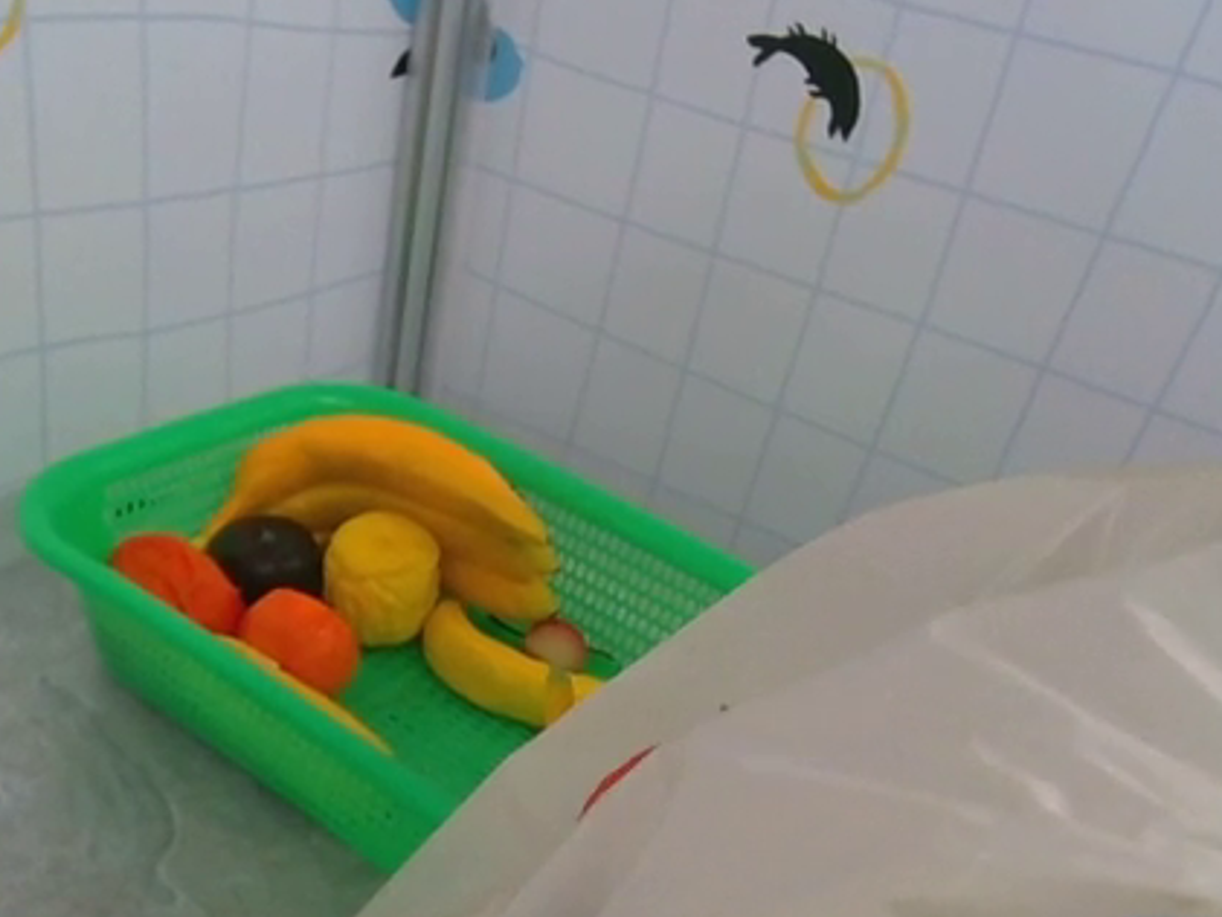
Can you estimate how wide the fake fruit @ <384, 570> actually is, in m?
roughly 0.061 m

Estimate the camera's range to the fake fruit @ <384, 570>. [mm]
roughly 612 mm

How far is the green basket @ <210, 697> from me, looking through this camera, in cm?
roughly 51.3 cm

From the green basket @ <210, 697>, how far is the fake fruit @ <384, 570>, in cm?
roughly 13.2 cm

